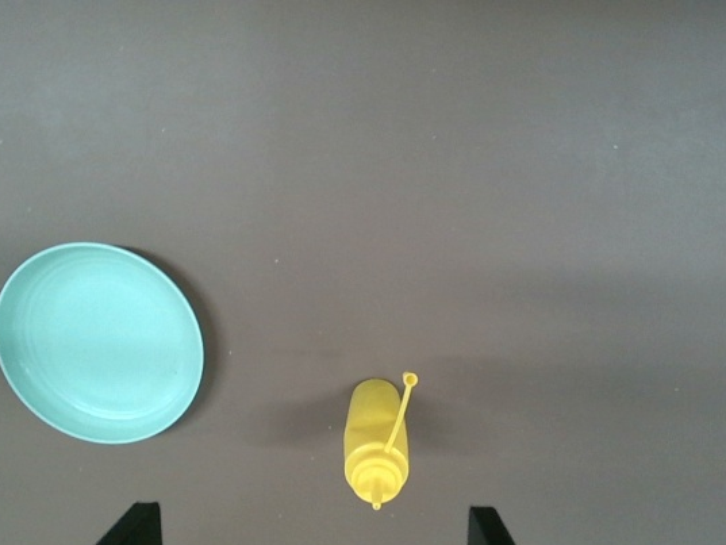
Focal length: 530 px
Prompt: How wide is the mint-green plate from the gripper's point of view (m)?
Response: approx. 0.198 m

Prompt: Which is closer: the mint-green plate, the yellow squeeze bottle?
Response: the yellow squeeze bottle

